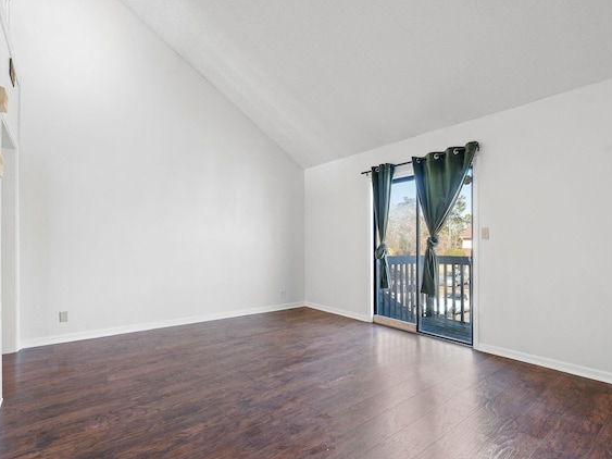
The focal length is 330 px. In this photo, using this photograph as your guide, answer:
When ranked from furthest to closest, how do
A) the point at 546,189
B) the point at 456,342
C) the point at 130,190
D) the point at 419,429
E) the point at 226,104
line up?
the point at 226,104
the point at 130,190
the point at 456,342
the point at 546,189
the point at 419,429

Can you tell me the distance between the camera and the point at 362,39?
3.10 m

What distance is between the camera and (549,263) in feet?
9.47

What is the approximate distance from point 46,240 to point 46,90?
1665 mm

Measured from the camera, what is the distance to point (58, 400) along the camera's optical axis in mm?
2459

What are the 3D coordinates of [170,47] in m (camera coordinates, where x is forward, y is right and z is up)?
(4.62, -1.84, 2.48)

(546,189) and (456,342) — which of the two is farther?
(456,342)

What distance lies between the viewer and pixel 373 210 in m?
4.67

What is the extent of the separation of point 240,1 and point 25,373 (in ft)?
12.9

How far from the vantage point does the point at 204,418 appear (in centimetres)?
217

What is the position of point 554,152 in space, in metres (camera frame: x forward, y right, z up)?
(2.86, 2.22, 0.68)

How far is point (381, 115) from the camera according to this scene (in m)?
3.95

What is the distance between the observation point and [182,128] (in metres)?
4.69

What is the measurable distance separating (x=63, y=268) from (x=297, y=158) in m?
3.57

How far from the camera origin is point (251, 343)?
375 centimetres

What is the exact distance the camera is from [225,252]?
5.02 metres

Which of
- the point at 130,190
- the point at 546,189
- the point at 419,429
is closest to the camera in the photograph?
the point at 419,429

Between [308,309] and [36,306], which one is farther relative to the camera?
[308,309]

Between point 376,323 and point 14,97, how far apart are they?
470cm

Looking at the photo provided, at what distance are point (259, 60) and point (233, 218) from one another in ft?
7.31

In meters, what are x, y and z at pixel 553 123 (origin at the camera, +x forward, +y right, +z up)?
(2.87, 2.22, 0.95)

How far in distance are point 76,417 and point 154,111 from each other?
3.62m

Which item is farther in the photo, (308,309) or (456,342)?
(308,309)
